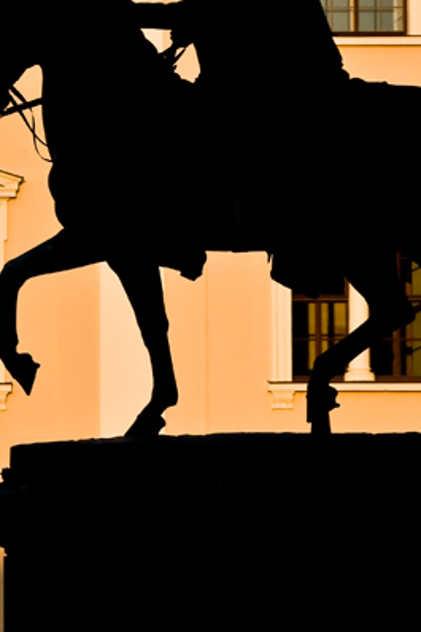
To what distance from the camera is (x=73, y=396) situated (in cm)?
4073

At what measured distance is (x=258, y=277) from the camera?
41.0m

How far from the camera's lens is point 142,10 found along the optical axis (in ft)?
58.6

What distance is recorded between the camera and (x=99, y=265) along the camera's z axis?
1582 inches

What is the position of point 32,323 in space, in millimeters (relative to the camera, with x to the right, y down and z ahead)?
(-1914, 77, 40917)

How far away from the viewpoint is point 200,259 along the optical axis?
61.3 feet

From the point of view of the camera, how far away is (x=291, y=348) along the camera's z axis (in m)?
40.9

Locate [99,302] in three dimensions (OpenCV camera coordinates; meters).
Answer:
(-1.20, -0.15, 40.93)

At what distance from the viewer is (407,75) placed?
41501 millimetres

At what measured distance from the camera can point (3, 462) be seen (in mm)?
40491

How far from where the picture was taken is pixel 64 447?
1739 centimetres

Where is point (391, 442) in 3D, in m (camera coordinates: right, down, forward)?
(0.82, 0.57, 17.18)
